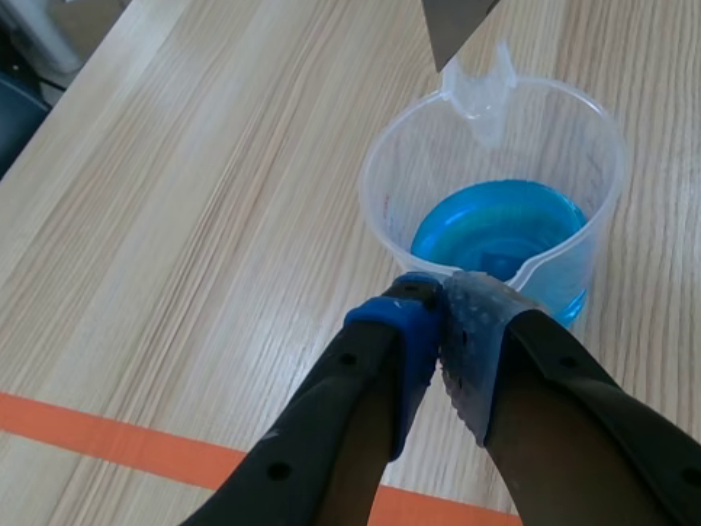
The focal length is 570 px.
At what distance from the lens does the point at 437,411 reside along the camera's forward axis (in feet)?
0.81

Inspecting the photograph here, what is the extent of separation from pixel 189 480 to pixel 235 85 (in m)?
0.29

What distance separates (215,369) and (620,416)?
0.25m

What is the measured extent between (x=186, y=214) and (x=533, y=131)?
0.23 m

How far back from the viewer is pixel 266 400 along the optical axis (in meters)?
0.28

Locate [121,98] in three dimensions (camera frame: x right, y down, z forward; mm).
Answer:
(-181, -130, 473)

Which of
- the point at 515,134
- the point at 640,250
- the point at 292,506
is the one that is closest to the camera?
the point at 292,506

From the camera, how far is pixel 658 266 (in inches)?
9.90

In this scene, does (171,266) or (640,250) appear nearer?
(640,250)

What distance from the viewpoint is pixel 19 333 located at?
35.5 cm

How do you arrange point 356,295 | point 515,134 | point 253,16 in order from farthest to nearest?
point 253,16
point 356,295
point 515,134

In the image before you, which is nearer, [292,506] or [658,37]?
[292,506]

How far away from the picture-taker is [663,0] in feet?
1.15

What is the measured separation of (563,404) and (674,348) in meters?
0.18

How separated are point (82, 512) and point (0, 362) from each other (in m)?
0.12

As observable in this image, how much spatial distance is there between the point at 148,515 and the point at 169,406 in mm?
53

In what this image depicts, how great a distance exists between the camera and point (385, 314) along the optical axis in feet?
0.34

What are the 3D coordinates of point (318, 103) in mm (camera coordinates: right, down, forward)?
(-21, -106, 393)

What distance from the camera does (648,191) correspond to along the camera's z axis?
0.28 metres

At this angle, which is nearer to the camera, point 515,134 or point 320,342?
point 515,134

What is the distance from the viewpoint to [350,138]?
1.194 ft

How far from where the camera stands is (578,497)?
0.08 meters

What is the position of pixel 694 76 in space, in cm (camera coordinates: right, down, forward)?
(18.9, -10.3, 30.8)
